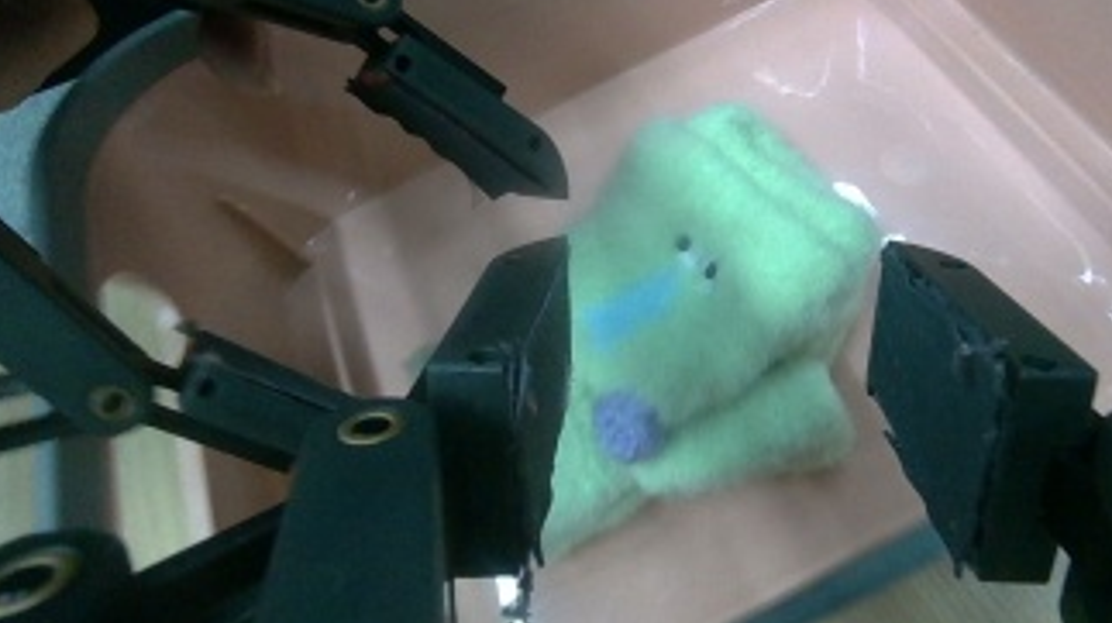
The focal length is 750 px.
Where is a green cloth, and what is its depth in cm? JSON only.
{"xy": [704, 321], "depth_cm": 16.9}
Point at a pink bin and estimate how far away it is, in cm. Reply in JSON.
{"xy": [1027, 146], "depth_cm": 22.3}
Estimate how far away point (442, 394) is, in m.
0.07
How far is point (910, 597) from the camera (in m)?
0.18
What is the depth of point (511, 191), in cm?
15.2
